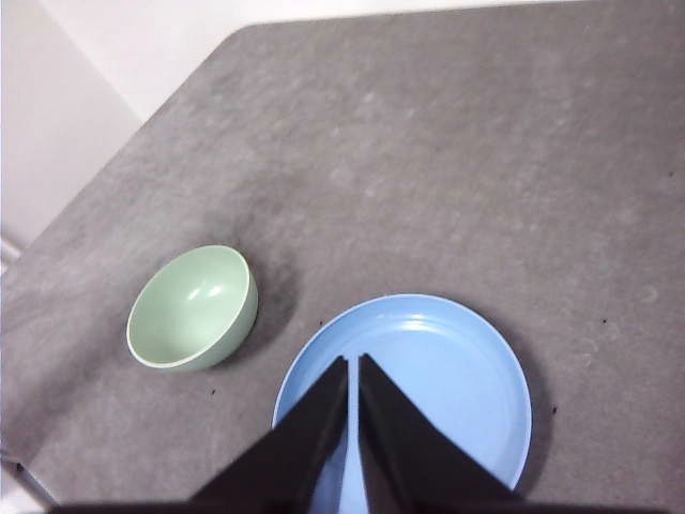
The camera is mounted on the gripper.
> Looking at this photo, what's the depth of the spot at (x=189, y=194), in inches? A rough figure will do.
27 in.
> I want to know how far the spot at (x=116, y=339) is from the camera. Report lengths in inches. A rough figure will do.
22 in, roughly.
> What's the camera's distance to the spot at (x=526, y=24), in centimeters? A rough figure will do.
Around 64 cm.
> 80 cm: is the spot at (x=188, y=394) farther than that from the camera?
No.
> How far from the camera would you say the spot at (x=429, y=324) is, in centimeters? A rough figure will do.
The spot at (x=429, y=324) sits about 42 cm away.
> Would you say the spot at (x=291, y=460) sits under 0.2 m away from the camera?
Yes.
